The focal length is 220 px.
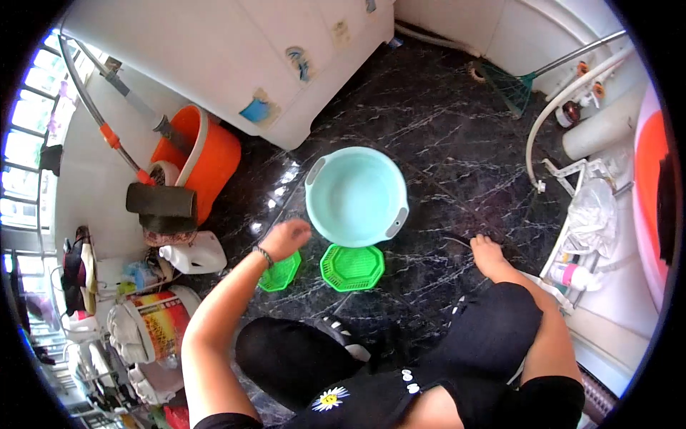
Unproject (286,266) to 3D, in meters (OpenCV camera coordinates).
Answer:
(-0.172, 0.188, 0.691)

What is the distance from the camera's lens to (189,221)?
601 mm

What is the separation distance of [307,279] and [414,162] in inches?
19.40

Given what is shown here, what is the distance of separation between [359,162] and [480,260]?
1.361ft

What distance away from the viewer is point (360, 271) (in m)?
0.625

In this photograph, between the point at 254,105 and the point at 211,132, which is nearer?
the point at 254,105

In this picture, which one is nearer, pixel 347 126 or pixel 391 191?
pixel 391 191

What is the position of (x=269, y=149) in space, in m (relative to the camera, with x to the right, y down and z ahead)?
(-0.257, -0.216, 0.756)

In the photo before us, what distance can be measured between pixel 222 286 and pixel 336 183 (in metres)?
0.372

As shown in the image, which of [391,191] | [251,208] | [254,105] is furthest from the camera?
[251,208]

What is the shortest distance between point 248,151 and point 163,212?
389 millimetres

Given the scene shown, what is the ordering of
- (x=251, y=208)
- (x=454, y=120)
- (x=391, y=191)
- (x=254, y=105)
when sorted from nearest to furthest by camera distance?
1. (x=254, y=105)
2. (x=391, y=191)
3. (x=454, y=120)
4. (x=251, y=208)

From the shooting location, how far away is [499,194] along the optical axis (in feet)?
1.796

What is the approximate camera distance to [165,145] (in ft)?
2.096

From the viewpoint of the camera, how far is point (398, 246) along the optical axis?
614 mm

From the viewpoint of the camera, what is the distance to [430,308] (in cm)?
57.8

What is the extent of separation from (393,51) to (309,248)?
792 mm

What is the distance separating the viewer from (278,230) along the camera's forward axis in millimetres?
425

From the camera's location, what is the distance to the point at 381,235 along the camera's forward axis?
1.773 feet

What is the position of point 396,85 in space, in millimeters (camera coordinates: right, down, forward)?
(198, -428, 658)

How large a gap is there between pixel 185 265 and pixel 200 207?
226 mm

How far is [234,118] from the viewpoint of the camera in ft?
1.372

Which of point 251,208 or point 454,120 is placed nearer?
point 454,120
